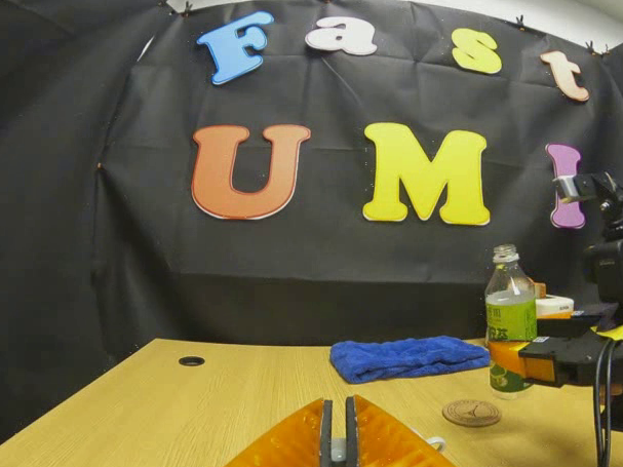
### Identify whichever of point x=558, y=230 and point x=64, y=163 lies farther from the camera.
I'd go with point x=558, y=230.

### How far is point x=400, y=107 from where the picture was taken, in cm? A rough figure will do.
83 cm.

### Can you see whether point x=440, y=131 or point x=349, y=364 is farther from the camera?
Point x=440, y=131 is deeper.

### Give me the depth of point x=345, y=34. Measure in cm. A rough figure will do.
89 cm or so.

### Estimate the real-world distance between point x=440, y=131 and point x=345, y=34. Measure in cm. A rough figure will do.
Approximately 50 cm.

